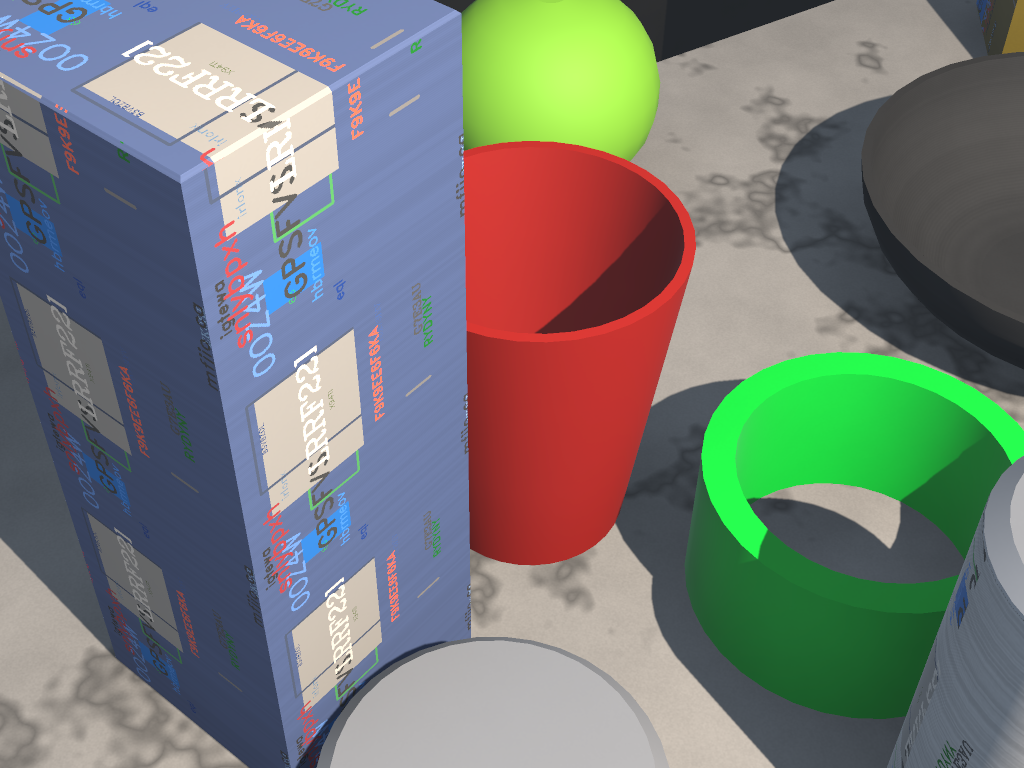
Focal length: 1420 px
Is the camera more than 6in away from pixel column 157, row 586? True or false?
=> True
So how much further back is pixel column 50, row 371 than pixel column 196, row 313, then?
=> 2.4in
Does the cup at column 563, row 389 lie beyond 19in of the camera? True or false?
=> False
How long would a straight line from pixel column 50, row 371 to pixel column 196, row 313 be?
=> 3.0in
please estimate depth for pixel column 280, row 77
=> 9.7in
